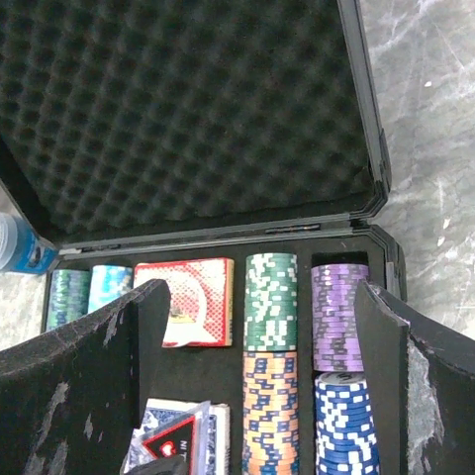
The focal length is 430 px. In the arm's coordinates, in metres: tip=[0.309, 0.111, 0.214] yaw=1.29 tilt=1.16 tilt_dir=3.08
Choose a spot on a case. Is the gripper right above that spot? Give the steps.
Case: pixel (169, 121)
Spot straight below the gripper: (389, 317)
Error right in the picture ≈ -0.130 m
Error up in the picture ≈ 0.141 m
Picture right, in the arm's axes = (cos(yaw), sin(yaw)) = (cos(1.29), sin(1.29)) = (0.277, 0.961)
Picture up, in the arm's axes = (-sin(yaw), cos(yaw)) = (-0.961, 0.277)
Move = error right × picture right + error up × picture up = -0.130 × (0.277, 0.961) + 0.141 × (-0.961, 0.277) = (-0.172, -0.086) m
Goal = tip + move = (0.309, 0.111) + (-0.172, -0.086) = (0.137, 0.025) m
Length of the move = √((-0.172)² + (-0.086)²) = 0.192 m
Lined up (within 0.02 m)? 0.192 ≥ 0.02, so no
